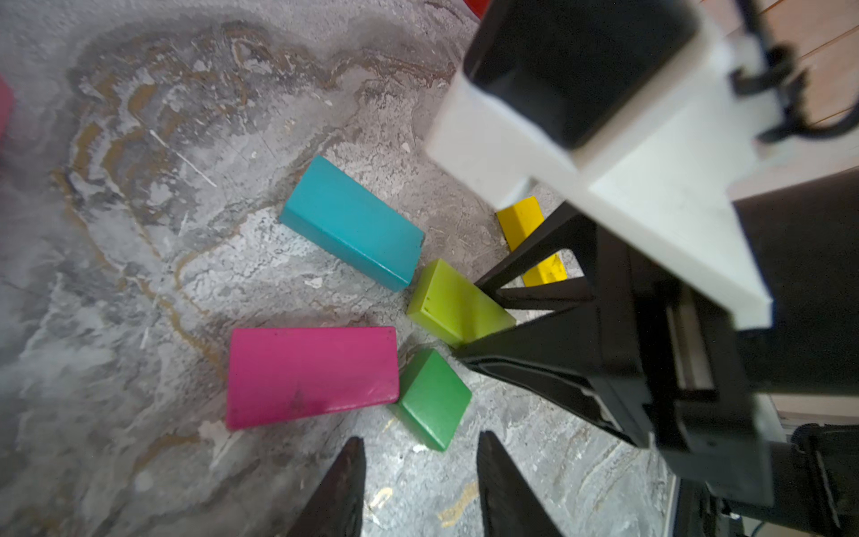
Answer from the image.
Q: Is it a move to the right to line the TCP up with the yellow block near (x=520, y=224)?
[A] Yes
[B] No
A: A
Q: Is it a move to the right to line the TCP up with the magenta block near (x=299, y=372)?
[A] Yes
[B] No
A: B
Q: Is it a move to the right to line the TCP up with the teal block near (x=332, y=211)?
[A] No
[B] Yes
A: A
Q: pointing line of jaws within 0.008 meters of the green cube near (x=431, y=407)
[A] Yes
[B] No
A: B
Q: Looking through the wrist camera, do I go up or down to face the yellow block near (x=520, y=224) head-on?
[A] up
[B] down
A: A
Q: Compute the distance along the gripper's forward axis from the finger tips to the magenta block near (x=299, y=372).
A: 0.015 meters
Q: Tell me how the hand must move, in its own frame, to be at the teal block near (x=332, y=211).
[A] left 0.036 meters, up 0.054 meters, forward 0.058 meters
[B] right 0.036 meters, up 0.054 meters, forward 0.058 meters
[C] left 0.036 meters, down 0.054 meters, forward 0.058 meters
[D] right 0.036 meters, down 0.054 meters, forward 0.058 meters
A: A
